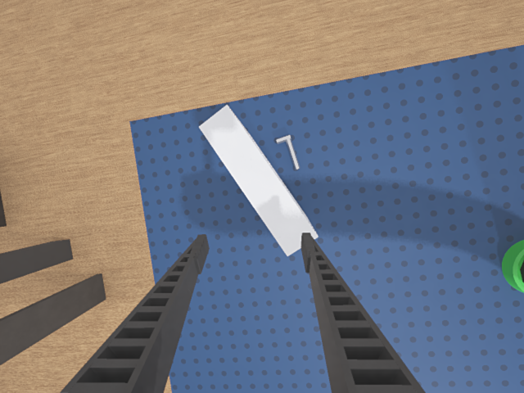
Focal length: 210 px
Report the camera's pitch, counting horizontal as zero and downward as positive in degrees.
About 82°
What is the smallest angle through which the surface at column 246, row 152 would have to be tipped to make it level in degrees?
About 0°
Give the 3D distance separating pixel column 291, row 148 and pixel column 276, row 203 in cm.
About 16.6 centimeters
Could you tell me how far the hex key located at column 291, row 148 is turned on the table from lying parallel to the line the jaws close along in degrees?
About 73°
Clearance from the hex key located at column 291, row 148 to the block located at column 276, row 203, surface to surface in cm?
About 3.0 centimeters
